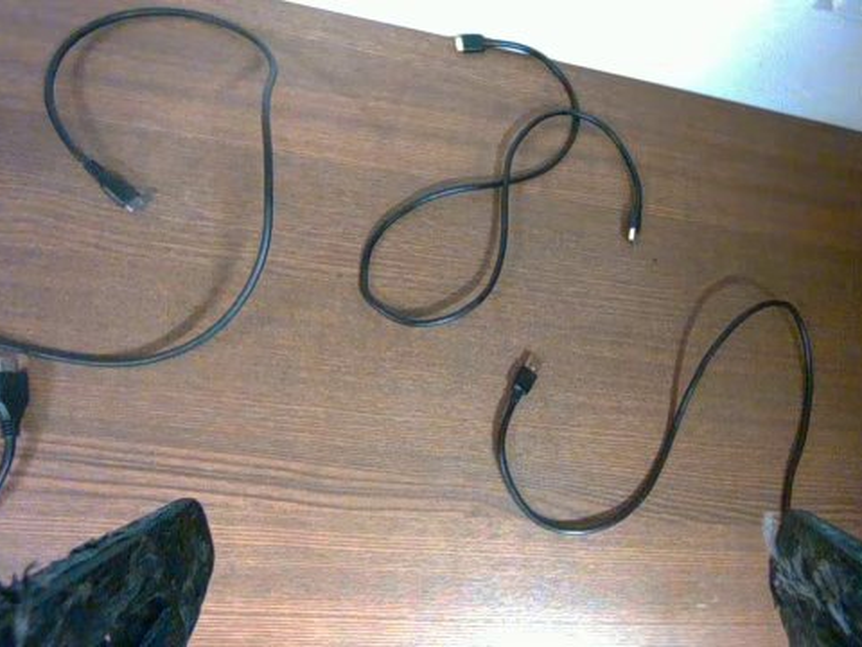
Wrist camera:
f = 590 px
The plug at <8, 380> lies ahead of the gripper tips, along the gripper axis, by 250 millimetres.
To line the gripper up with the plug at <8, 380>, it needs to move 317 millimetres left.
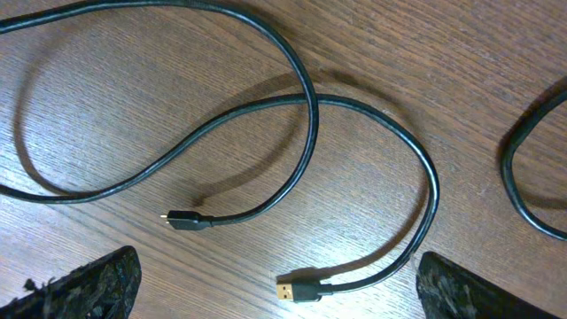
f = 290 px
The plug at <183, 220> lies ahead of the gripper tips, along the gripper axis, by 77 millimetres.
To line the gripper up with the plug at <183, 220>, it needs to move 62 millimetres left.
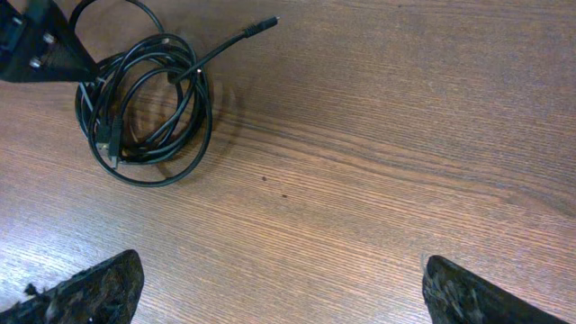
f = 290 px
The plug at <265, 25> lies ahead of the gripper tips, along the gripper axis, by 257 millimetres.
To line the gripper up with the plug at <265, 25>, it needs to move 23 millimetres left.
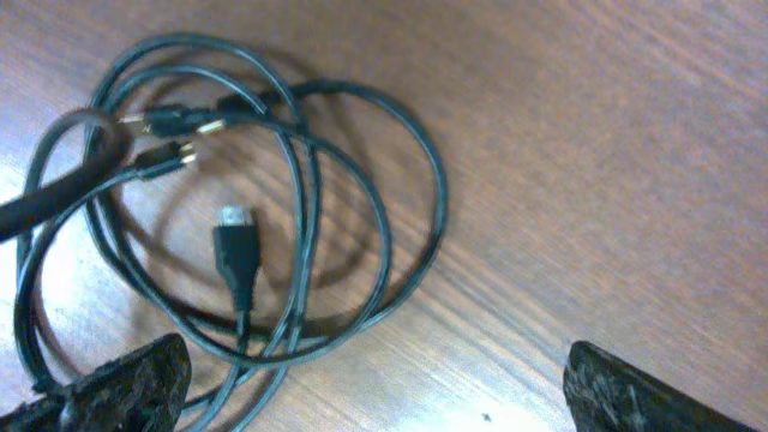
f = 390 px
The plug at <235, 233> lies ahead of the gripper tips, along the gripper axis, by 97 millimetres.
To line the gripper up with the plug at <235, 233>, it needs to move 71 millimetres left.
